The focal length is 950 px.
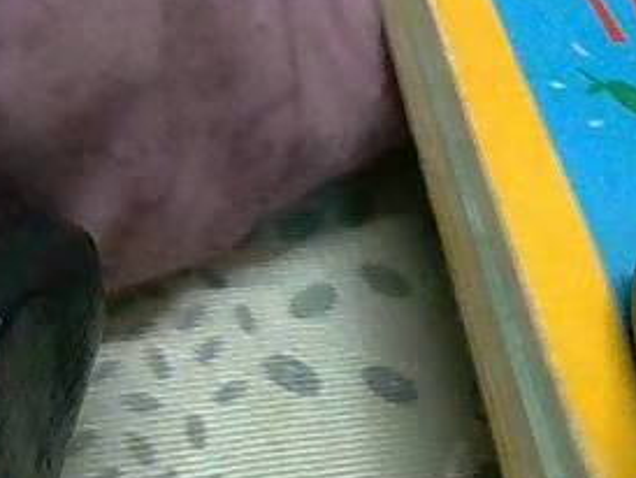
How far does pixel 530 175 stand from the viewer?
11.4 centimetres

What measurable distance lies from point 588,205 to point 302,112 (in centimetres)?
3.7

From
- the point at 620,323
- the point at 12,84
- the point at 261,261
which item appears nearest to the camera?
the point at 12,84

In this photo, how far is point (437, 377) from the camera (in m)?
0.128

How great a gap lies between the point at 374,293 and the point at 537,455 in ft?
0.137

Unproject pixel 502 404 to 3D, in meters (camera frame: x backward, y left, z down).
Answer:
(-0.102, -0.020, 0.018)

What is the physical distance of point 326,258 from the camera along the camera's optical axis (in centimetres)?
13.3

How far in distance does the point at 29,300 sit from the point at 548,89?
0.247 ft

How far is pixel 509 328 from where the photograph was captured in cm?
10.4

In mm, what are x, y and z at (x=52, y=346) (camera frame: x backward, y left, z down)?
(-87, 25, 10)

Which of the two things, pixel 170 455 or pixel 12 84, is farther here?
pixel 170 455

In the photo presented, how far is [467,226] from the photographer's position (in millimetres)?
112

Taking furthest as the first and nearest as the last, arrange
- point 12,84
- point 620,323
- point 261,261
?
point 261,261 → point 620,323 → point 12,84

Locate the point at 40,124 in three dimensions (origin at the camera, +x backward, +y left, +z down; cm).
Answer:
(-8.2, 2.4, -1.0)

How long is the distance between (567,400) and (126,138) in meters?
0.051

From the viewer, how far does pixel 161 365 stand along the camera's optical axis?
12.3 centimetres

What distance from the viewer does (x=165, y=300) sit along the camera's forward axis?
0.422 feet

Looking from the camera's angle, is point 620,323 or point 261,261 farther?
point 261,261

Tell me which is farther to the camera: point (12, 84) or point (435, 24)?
point (435, 24)

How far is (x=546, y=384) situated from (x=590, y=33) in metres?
0.062

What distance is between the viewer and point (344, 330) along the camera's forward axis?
0.128 metres

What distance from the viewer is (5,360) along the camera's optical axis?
74 mm
